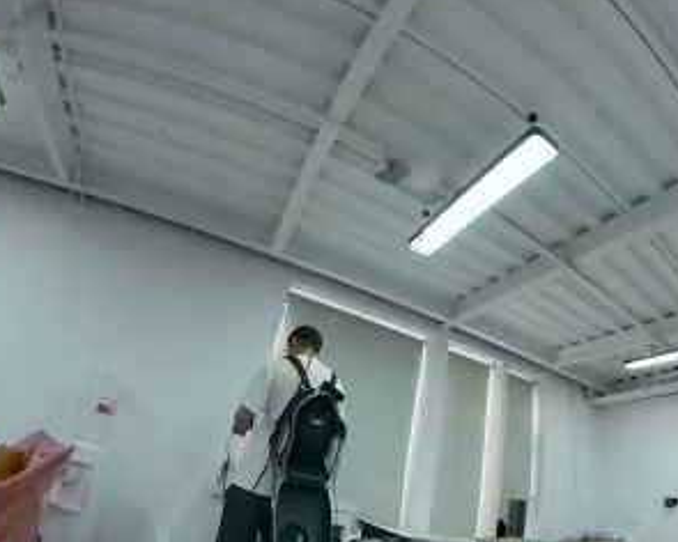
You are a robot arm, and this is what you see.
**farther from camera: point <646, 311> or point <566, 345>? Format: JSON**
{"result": "point <566, 345>"}

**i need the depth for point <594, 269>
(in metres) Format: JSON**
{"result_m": 2.54}

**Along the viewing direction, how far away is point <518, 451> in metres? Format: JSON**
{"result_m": 3.39}

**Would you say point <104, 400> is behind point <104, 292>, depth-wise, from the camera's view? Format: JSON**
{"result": false}

